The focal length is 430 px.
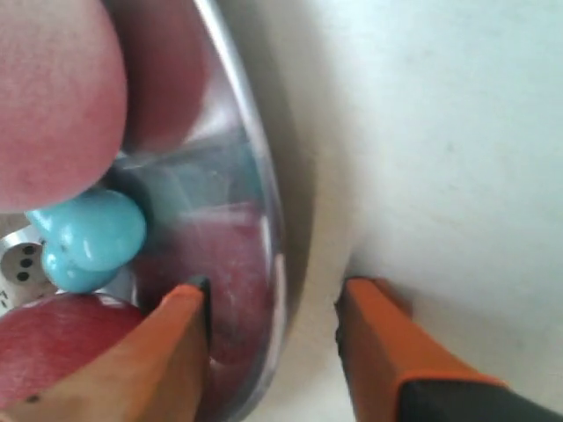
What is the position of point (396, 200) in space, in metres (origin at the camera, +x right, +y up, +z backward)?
(0.028, -0.002, -0.107)

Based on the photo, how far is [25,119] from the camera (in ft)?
0.330

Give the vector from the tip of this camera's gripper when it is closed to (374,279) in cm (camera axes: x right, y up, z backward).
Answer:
(2.7, 0.8, 0.0)

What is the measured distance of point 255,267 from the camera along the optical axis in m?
0.126

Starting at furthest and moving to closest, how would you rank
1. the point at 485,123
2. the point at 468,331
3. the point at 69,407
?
the point at 468,331, the point at 485,123, the point at 69,407

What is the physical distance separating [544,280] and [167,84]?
0.105 meters

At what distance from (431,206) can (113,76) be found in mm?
88

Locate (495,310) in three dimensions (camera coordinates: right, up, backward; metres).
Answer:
(0.051, -0.028, -0.103)

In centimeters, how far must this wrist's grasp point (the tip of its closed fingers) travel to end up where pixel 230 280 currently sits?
2.3

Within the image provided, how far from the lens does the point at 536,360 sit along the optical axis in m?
0.101

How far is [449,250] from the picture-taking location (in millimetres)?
104

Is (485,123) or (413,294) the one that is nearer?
(485,123)

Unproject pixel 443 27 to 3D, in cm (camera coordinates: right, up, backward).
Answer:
(3.2, 3.2, -8.5)

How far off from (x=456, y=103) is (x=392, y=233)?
3.7 cm

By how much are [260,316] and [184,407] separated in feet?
0.144

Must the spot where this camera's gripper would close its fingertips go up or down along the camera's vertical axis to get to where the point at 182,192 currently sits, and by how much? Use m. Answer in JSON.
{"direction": "up", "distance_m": 0.032}

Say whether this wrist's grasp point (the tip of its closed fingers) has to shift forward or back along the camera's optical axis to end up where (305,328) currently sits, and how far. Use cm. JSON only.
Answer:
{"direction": "forward", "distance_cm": 2.7}

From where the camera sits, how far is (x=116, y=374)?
7.1 cm

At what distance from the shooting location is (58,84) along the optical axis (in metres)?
0.104

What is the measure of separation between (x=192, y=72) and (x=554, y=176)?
0.087 meters

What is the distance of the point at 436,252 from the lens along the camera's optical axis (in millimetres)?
106

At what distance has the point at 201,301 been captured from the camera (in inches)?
3.98

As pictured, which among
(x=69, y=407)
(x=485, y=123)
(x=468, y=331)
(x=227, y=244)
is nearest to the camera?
(x=69, y=407)

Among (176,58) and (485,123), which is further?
(176,58)

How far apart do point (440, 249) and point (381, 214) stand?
0.053 feet

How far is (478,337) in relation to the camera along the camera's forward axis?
0.108 m
